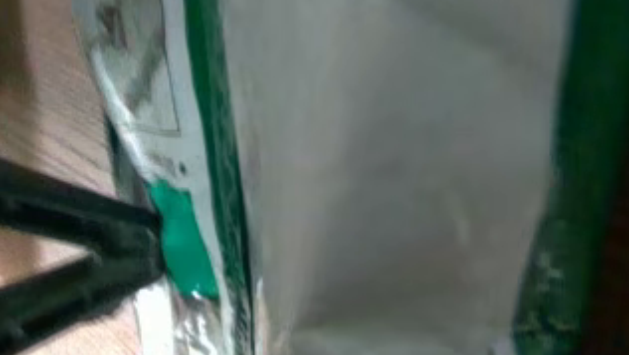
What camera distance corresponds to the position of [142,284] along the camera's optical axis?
137 millimetres

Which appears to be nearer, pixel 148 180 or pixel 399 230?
pixel 399 230

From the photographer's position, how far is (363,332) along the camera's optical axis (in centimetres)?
6.4

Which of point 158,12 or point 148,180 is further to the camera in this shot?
point 148,180

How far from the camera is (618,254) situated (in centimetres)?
8.0

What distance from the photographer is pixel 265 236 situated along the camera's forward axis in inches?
2.74

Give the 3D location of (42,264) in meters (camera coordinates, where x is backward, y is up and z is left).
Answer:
(-0.198, -0.027, 0.083)

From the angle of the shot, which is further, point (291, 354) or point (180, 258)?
point (180, 258)

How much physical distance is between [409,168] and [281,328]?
2.2cm

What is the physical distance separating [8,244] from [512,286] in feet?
0.631

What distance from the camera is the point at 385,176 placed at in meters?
0.061

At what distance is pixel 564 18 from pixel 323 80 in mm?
22

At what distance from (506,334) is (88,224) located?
91mm

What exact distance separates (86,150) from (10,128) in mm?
45

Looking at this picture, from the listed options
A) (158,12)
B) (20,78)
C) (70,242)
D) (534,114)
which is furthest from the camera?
(20,78)

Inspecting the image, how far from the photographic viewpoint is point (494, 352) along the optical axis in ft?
0.206

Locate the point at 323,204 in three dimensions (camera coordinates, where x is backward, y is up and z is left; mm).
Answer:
(-62, -3, -1)

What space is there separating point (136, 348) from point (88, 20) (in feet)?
0.277

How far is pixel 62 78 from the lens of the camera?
0.168 metres

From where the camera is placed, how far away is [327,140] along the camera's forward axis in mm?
61

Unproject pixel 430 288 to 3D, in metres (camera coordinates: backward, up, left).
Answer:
(-0.063, -0.011, -0.011)

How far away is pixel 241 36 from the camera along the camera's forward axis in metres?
0.069

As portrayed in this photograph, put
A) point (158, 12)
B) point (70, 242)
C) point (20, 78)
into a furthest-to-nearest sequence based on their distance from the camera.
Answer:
point (20, 78) > point (70, 242) > point (158, 12)
